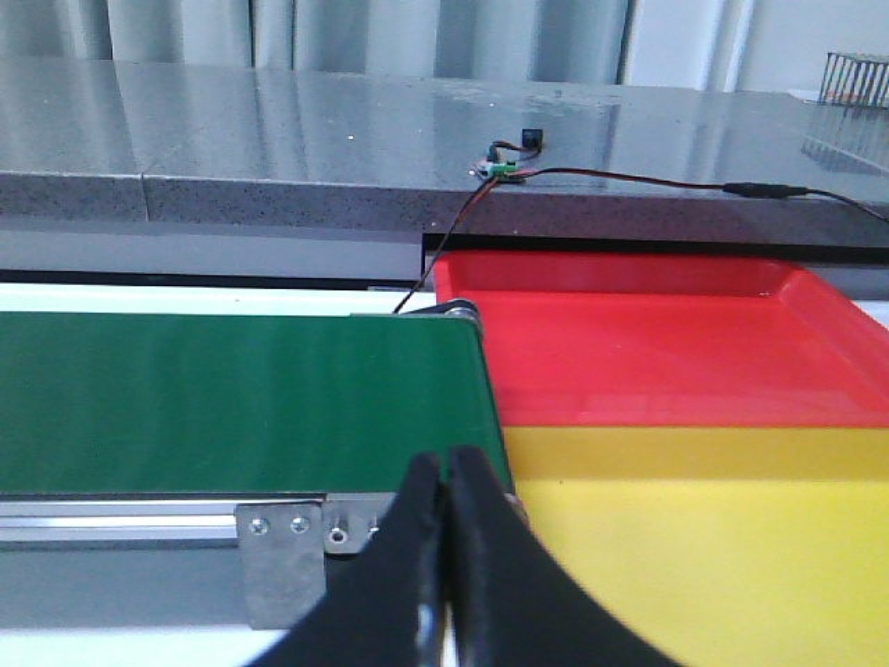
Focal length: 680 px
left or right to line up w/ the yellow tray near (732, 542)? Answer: The yellow tray near (732, 542)? right.
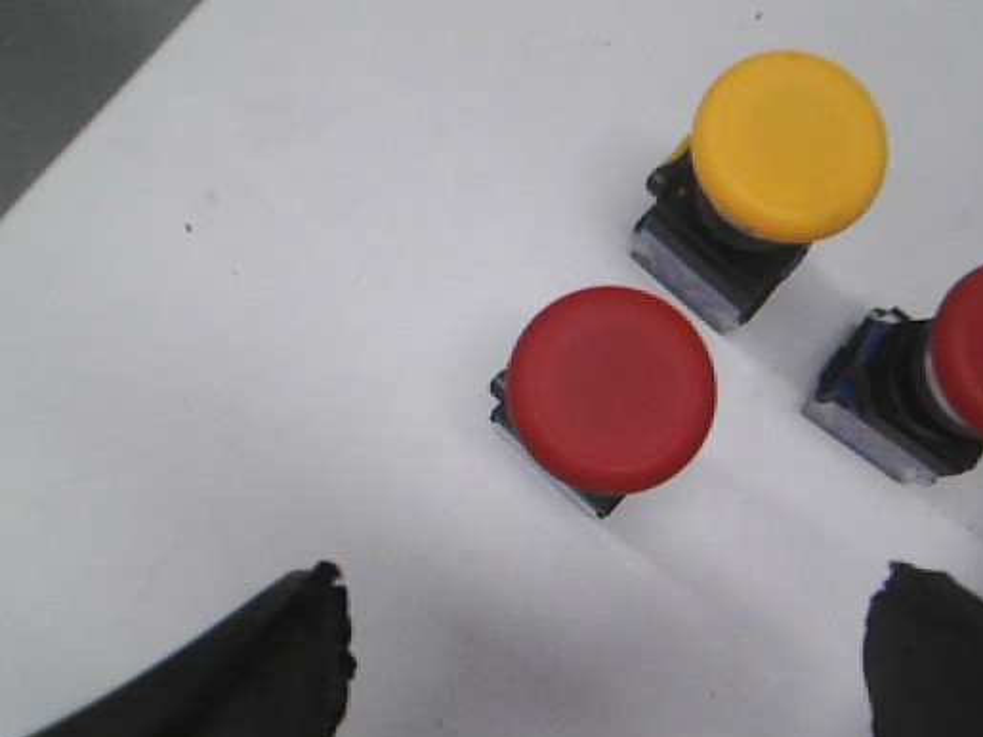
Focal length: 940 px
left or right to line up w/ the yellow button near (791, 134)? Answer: The yellow button near (791, 134)? right.
